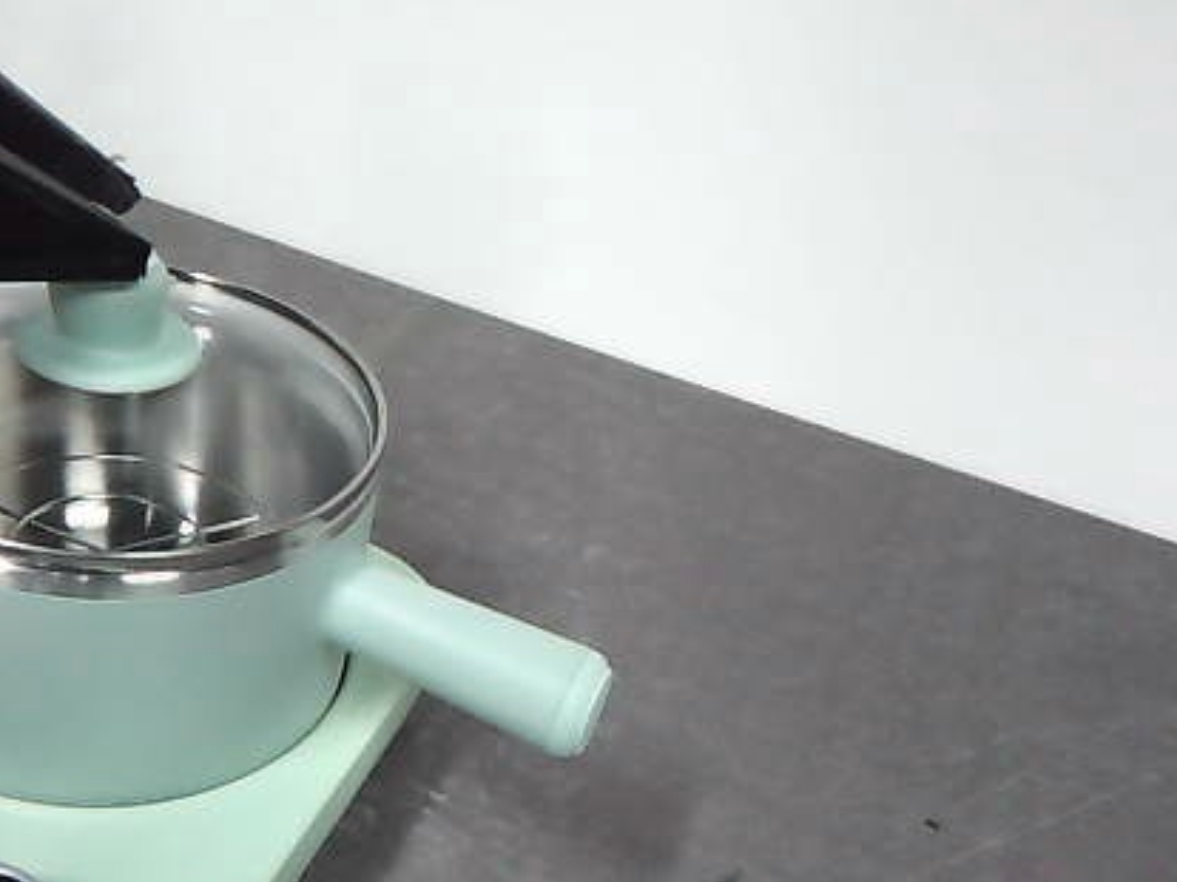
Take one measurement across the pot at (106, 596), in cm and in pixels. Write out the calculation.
True size: about 14.4 cm
Opposite edges: (170, 279), (227, 779)
Size in pixels = sqrt((227 - 170)^2 + (779 - 279)^2) = 503 px
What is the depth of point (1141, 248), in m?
0.643
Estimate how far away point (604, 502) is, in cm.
63.9
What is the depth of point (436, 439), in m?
0.654
